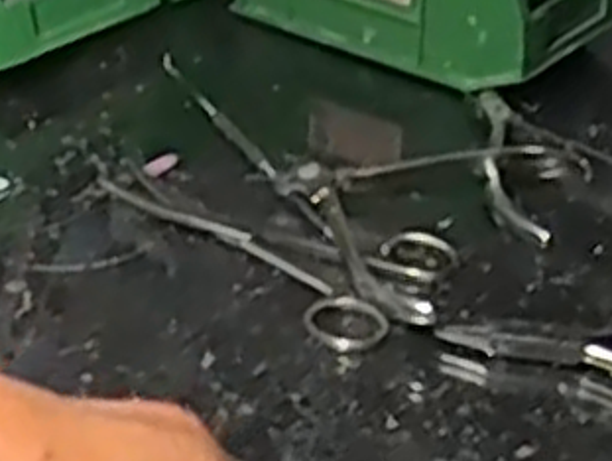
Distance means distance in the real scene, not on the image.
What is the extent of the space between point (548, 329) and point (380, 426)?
6.7cm

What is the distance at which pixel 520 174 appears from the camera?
491 mm

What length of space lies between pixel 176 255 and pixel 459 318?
10.6cm

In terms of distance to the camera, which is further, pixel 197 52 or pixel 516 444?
pixel 197 52

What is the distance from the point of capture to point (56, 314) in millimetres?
437

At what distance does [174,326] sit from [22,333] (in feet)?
0.17

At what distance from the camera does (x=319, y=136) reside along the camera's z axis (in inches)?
26.10

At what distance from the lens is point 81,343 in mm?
423

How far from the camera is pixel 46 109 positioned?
56.6cm

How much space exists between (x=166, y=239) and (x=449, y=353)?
0.12 metres

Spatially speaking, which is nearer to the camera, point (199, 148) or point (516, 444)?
point (516, 444)

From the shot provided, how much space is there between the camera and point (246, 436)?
0.38 meters

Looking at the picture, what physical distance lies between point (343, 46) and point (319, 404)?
271mm

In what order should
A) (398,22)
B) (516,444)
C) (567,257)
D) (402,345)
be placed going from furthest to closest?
(398,22) → (567,257) → (402,345) → (516,444)

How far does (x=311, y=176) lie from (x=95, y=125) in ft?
0.36

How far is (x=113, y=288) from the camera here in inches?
17.68

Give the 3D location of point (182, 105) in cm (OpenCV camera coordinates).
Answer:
(-5.4, -5.4, 55.8)

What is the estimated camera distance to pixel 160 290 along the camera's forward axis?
0.45m

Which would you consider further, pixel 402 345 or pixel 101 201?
pixel 101 201

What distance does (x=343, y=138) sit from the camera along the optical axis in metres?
0.65

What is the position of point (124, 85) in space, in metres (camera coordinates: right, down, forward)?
(-0.082, -0.065, 0.580)

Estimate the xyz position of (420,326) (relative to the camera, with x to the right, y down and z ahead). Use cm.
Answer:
(3.8, 3.2, 42.2)

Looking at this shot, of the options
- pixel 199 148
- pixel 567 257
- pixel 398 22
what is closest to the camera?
pixel 567 257
